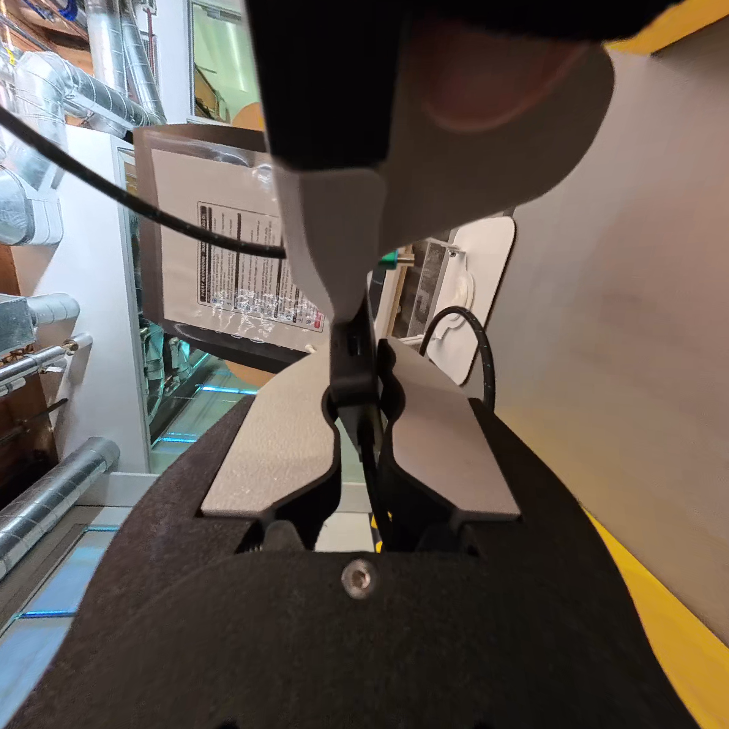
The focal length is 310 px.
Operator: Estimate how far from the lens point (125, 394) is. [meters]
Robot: About 2.785 m from the camera.
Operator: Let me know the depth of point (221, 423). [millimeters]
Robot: About 83 mm from the camera.
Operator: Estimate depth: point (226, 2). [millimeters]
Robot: It's roughly 2836 mm from the lens.
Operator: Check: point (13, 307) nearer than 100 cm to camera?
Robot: No.
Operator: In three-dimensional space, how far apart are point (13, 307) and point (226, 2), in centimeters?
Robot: About 326.8 cm, straight-line.
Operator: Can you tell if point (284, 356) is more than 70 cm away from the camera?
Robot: No.
